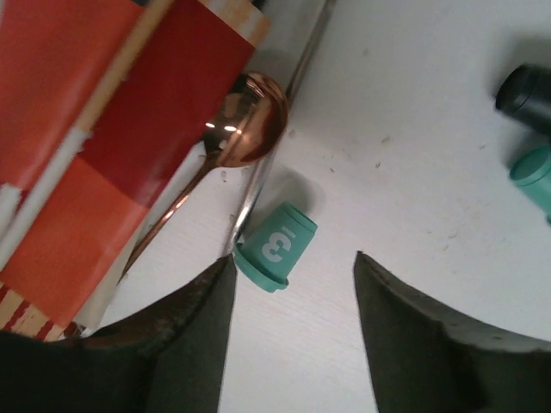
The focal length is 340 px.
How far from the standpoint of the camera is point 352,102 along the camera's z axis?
174 millimetres

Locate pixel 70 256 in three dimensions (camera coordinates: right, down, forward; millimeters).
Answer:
(-110, 26, 178)

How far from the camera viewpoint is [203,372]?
95mm

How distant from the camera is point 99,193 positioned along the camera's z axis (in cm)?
16.5

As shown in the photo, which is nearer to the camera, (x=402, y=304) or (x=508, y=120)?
(x=402, y=304)

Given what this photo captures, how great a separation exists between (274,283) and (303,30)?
12.6cm

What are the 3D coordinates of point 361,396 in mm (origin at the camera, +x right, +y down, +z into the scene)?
(64, 143, 254)

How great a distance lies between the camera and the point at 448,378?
0.06 meters

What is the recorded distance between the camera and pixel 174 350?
2.86 inches

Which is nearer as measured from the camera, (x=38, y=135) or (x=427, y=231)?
(x=38, y=135)

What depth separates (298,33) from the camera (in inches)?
6.33

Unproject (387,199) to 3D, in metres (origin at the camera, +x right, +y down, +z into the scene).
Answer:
(0.064, -0.005, 0.194)

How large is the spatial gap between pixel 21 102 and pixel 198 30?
0.273 ft

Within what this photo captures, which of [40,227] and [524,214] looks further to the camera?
[524,214]

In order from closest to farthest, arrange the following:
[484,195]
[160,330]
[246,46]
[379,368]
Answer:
[160,330] < [379,368] < [246,46] < [484,195]

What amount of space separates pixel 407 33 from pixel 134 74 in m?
0.13

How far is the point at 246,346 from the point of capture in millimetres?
234

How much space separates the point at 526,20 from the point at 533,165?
70 mm

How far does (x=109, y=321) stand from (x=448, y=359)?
0.22 m

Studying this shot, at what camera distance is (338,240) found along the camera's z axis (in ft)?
0.67

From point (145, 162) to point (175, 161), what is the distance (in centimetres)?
1.4

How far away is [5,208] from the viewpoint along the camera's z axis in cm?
15.6

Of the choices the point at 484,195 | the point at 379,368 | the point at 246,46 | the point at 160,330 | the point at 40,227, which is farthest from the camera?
the point at 484,195
